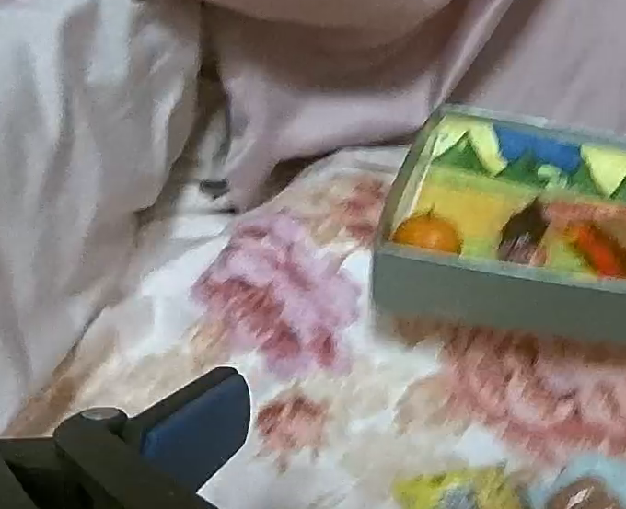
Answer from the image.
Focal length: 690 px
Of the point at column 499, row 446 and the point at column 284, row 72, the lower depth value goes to the point at column 499, row 446.
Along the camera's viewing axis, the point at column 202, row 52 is 46.5cm out.
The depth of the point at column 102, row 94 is 37.4cm.
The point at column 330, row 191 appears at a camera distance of 44.9cm.
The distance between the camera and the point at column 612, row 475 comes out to 30.3cm.
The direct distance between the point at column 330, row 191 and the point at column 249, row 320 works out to 11.0cm.
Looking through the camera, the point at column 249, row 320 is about 38.8cm away.
